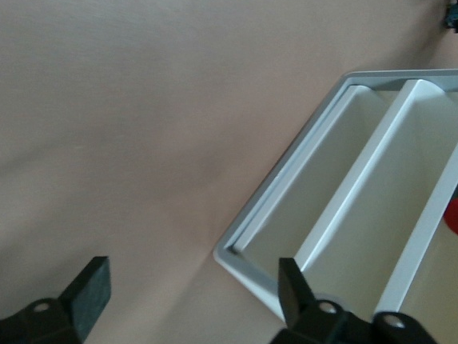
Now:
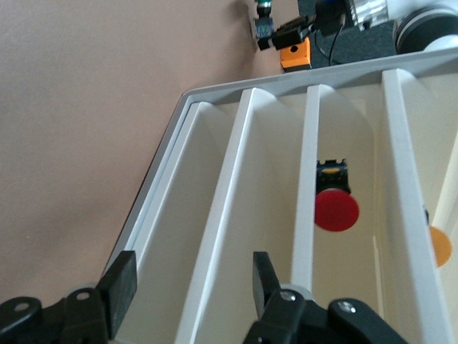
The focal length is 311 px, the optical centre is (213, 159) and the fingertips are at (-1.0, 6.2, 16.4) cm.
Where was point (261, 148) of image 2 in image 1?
[412, 140]
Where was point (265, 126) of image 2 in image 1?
[423, 119]
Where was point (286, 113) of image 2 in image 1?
[452, 109]
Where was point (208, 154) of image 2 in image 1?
[354, 135]
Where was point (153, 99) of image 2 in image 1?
[313, 77]
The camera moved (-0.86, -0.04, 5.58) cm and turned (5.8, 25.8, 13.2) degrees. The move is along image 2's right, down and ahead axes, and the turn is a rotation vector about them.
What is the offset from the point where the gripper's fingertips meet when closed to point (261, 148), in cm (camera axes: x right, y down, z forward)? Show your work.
In image 1: (412, 140)
Lens distortion: small, but the point shifts too little to triangulate reliably
Estimated depth ~ 35.9 cm
Right of the camera = (x - centre x) * depth / focal length = (261 - 213) * 35.9 / 311 = 5.5 cm
Down from the camera = (y - centre y) * depth / focal length = (148 - 159) * 35.9 / 311 = -1.3 cm
Offset = (right, down, depth) - fingertips = (5.5, -1.3, 35.9) - (-1.0, 6.2, 16.4) = (6.5, -7.5, 19.5) cm
Is that point where the fingertips would close? no
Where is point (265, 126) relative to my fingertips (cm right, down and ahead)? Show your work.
In image 1: (423, 119)
Lens distortion: small, but the point shifts too little to triangulate reliably
Estimated depth ~ 35.7 cm
Right of the camera = (x - centre x) * depth / focal length = (265 - 213) * 35.7 / 311 = 6.0 cm
Down from the camera = (y - centre y) * depth / focal length = (126 - 159) * 35.7 / 311 = -3.8 cm
Offset = (right, down, depth) - fingertips = (6.0, -3.8, 35.7) - (-1.0, 6.2, 16.4) = (7.0, -10.0, 19.3) cm
Is that point where the fingertips would close? no
